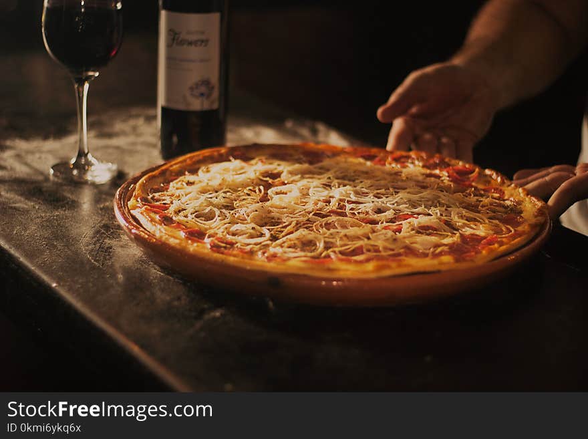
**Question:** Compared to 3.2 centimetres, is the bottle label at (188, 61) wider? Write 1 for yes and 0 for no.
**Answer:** 1

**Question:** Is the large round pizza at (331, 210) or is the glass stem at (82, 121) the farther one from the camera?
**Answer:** The glass stem.

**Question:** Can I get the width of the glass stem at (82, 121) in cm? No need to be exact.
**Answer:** I'd estimate 1 centimetre.

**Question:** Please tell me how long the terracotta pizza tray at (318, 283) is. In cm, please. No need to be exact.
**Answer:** Approximately 34 centimetres.

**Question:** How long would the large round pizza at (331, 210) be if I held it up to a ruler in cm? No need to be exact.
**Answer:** Somewhere around 39 centimetres.

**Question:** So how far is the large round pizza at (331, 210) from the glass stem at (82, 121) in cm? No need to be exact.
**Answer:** ~33 centimetres

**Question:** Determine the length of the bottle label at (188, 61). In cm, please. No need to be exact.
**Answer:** 11 centimetres.

